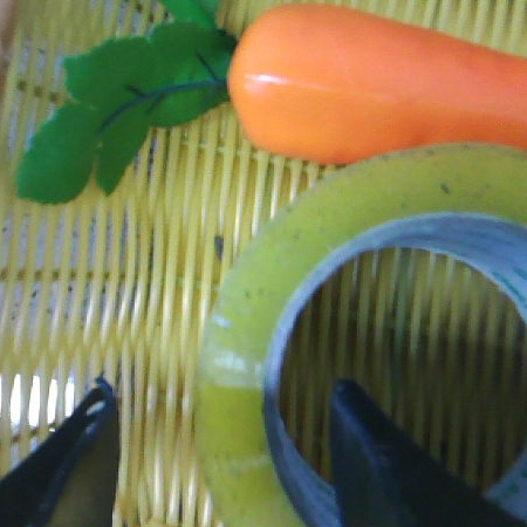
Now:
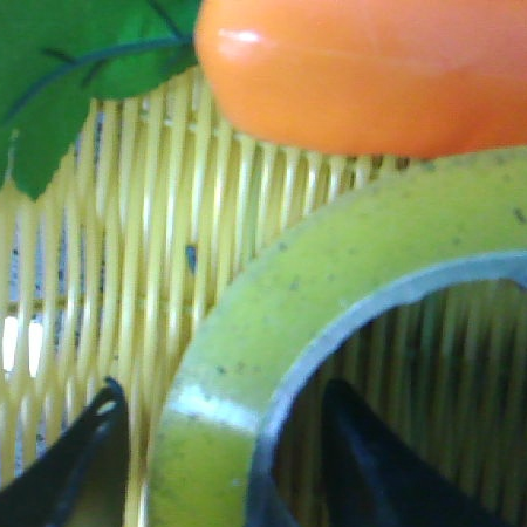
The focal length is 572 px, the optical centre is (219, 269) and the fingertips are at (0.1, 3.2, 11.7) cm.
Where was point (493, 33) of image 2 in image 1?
[429, 75]
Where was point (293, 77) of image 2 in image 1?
[295, 104]
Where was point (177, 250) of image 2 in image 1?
[208, 240]
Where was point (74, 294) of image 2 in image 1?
[131, 271]
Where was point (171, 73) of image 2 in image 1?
[208, 107]
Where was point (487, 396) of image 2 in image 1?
[449, 357]
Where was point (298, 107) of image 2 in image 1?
[299, 126]
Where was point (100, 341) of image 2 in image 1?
[148, 309]
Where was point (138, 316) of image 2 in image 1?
[178, 291]
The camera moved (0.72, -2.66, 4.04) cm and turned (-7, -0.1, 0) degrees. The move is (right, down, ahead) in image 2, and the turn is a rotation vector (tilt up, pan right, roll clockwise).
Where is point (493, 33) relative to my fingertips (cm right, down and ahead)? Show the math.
Same point in image 1: (429, 75)
Lens distortion: small
Without the rotation = (429, 75) rotated by (7, 0.1, 0) degrees = (441, -7)
Parallax in x = 441 − 493 = -52 px
Pixels from centre = 441 − 219 = 222 px
Depth = (focal length × move right − pixels from centre × move ahead) ÷ parallax = (572 × 0.72 − 222 × 4.04) ÷ (-52) = (411.84 − 896.88) ÷ (-52) = -485.04 ÷ (-52) = 9.3 cm
Right of the camera = (x − centre x) × depth ÷ focal length = (493 − 219) × 9.3 ÷ 572 = 4.5 cm
Down from the camera = (y − centre y) × depth ÷ focal length = (33 − 269) × 9.3 ÷ 572 = -3.8 cm
Offset = (right, down, depth) − fingertips = (4.5, -3.8, 9.3) − (0.1, 3.2, 11.7) = (4.4, -7.0, -2.4) cm
If I closed now, would that point be between the fingertips? no
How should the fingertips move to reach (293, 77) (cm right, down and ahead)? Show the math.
Same point in image 1: (295, 104)
Lens distortion: small
Without the rotation = (295, 104) rotated by (7, 0.1, 0) degrees = (299, 25)
Parallax in y = 25 − 77 = -52 px
Pixels from centre = 25 − 269 = -244 px
Depth = (focal length × move down − pixels from centre × move ahead) ÷ parallax = (572 × (-2.66) − (-244) × 4.04) ÷ (-52) = (-1521.52 − (-985.76)) ÷ (-52) = -535.76 ÷ (-52) = 10.3 cm
Right of the camera = (x − centre x) × depth ÷ focal length = (293 − 219) × 10.3 ÷ 572 = 1.3 cm
Down from the camera = (y − centre y) × depth ÷ focal length = (77 − 269) × 10.3 ÷ 572 = -3.5 cm
Offset = (right, down, depth) − fingertips = (1.3, -3.5, 10.3) − (0.1, 3.2, 11.7) = (1.2, -6.7, -1.4) cm
If I closed now, would that point be between the fingertips? no
